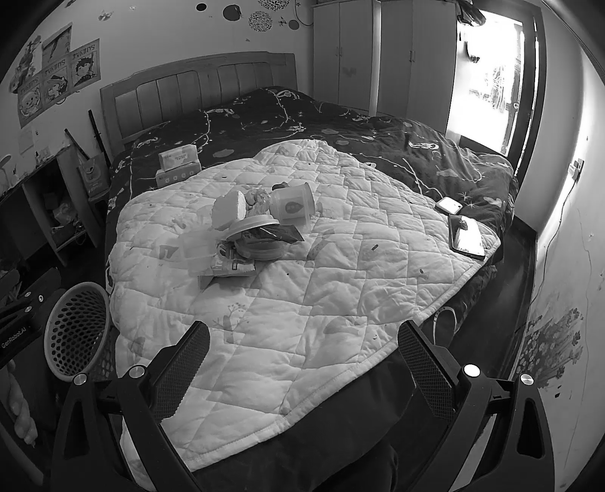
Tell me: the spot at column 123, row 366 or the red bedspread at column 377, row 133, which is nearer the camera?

In the comparison between the spot at column 123, row 366 and the red bedspread at column 377, row 133, the closer to the camera is the spot at column 123, row 366.

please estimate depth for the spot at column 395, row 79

Measured from the camera, the spot at column 395, row 79 is 1387 millimeters away.

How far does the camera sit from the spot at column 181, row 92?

The depth of the spot at column 181, row 92 is 1283 millimeters.

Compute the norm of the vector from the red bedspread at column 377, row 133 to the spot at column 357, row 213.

The red bedspread at column 377, row 133 and the spot at column 357, row 213 are 893 millimeters apart.

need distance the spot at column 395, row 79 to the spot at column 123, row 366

From the spot at column 395, row 79 to the spot at column 123, row 366 it is 2236 millimeters.

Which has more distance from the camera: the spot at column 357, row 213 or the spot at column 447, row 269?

Comparing the spot at column 357, row 213 and the spot at column 447, row 269, the more distant object is the spot at column 357, row 213.

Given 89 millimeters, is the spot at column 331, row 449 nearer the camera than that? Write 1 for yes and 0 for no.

0

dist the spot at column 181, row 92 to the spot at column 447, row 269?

The actual distance between the spot at column 181, row 92 and the spot at column 447, row 269 is close to 1983 millimeters.

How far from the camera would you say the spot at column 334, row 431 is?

Relative to the camera, the spot at column 334, row 431 sits at a depth of 173 millimeters.

